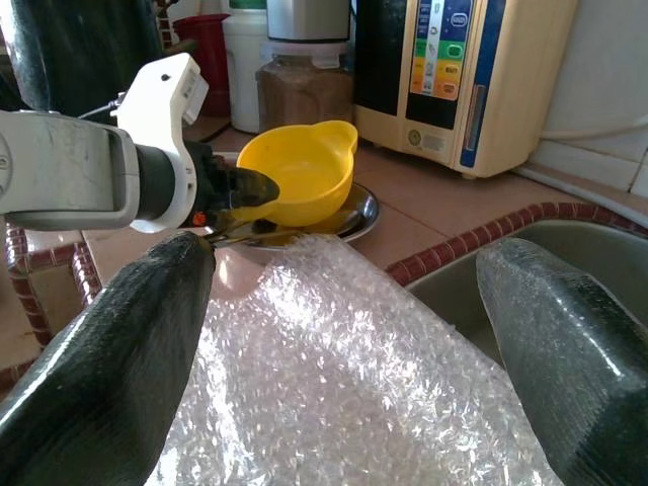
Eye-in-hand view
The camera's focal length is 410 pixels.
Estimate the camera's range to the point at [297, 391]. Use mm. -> Maybe 203 mm.
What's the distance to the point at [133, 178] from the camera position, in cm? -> Looks like 22.8 cm.
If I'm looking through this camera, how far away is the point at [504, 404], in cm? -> Somewhere near 17.5 cm.
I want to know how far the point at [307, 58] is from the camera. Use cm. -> Its depth is about 52.9 cm.
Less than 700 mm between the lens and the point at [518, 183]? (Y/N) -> Y
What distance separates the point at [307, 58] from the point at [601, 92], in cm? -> ~36.3 cm
